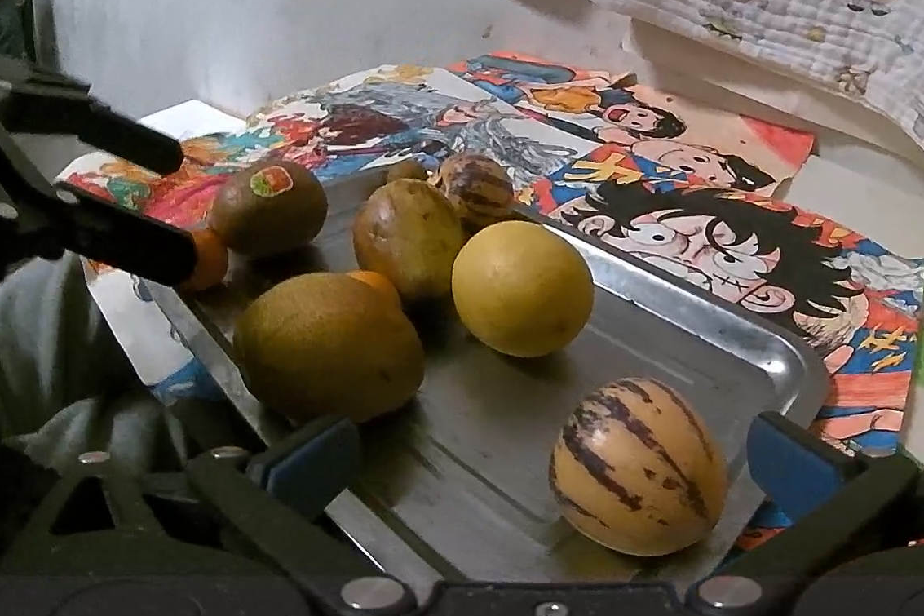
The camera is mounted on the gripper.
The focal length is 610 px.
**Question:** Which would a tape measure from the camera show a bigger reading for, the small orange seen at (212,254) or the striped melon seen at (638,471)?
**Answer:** The small orange.

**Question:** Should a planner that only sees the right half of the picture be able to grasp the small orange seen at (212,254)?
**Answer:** No.

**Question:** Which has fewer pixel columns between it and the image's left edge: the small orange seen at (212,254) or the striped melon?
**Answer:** The small orange.

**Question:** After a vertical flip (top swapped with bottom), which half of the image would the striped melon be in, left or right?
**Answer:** Right.

